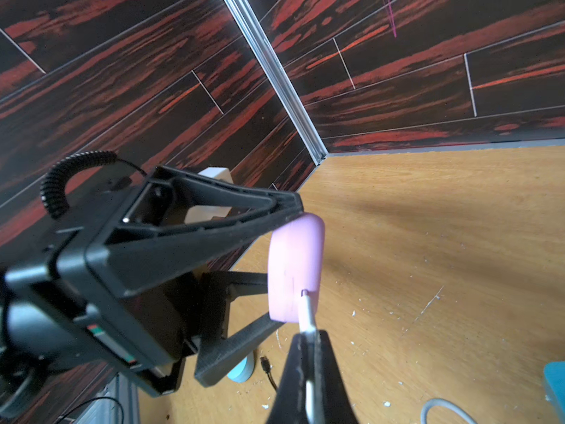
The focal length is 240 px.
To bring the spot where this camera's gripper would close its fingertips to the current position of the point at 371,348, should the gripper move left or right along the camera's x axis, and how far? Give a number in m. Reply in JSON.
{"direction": "right", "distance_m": 0.105}

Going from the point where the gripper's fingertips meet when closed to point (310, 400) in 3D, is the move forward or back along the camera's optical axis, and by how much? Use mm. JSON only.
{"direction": "back", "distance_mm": 31}

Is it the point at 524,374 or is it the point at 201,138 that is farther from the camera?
the point at 201,138

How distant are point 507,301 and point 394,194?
0.250m

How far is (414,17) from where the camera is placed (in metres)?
0.362

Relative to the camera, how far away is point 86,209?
112mm

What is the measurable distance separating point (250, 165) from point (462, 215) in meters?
0.525

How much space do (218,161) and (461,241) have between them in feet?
1.822

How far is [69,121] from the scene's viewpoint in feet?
1.572

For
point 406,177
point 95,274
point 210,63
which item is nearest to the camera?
point 95,274

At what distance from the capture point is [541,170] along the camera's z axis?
309 mm

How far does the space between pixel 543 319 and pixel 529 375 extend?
0.054 metres

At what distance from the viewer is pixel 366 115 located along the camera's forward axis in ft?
1.840

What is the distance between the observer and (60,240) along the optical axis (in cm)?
9.8

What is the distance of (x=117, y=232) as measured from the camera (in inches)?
3.60

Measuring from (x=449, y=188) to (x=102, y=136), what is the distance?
2.192 ft

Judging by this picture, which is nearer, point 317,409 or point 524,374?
point 317,409

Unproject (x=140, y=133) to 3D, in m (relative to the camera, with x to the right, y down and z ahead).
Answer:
(-0.305, -0.160, 0.541)

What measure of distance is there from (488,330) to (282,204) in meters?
0.279

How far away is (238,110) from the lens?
64.9 cm

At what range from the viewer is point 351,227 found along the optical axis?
46.6 centimetres

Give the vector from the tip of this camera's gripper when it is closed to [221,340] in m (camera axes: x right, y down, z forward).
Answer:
(-0.043, 0.019, 0.044)

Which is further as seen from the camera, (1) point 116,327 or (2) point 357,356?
(2) point 357,356

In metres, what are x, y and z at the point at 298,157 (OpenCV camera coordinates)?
(0.058, -0.171, 0.787)

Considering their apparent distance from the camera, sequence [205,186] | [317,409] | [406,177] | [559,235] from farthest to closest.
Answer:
[406,177] → [559,235] → [205,186] → [317,409]

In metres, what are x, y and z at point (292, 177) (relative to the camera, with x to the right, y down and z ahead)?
(0.039, -0.106, 0.786)

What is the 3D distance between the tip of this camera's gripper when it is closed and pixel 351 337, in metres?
0.265
